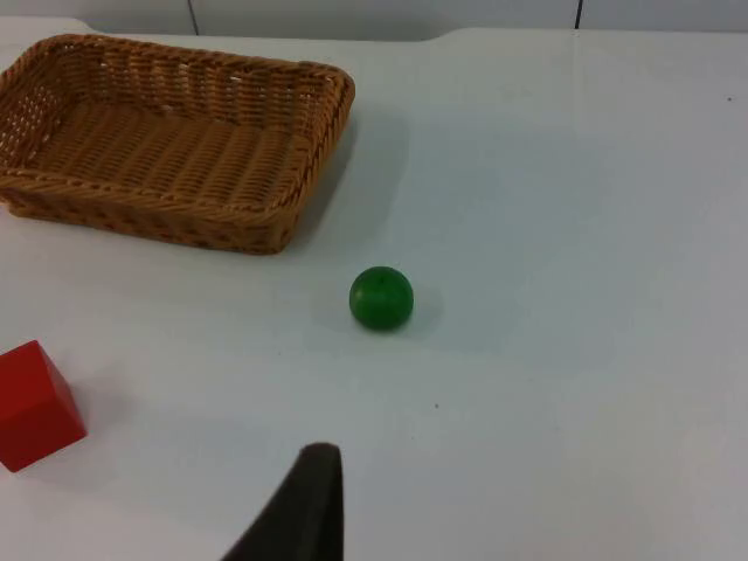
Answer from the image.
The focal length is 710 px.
How wide is the green ball where the fingers would close on it?
Answer: 1.6 in.
which one is more distant the green ball or the basket
Answer: The basket.
I'm wondering how far the basket located at (152, 140) is from the green ball located at (380, 298).
Answer: 11.2 in.
